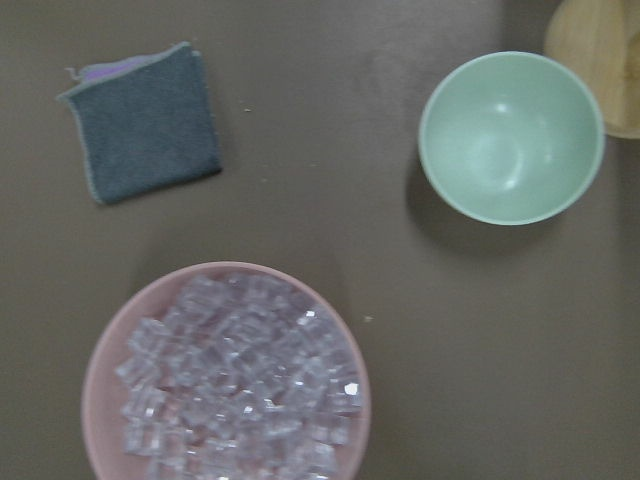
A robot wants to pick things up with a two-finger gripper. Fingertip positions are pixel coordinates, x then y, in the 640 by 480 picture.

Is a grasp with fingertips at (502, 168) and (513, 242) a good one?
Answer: Yes

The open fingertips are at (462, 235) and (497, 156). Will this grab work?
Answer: Yes

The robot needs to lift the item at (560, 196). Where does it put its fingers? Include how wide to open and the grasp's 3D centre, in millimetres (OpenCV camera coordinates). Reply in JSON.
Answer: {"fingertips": [[400, 156], [501, 162]], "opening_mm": 82, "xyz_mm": [106, -65, 381]}

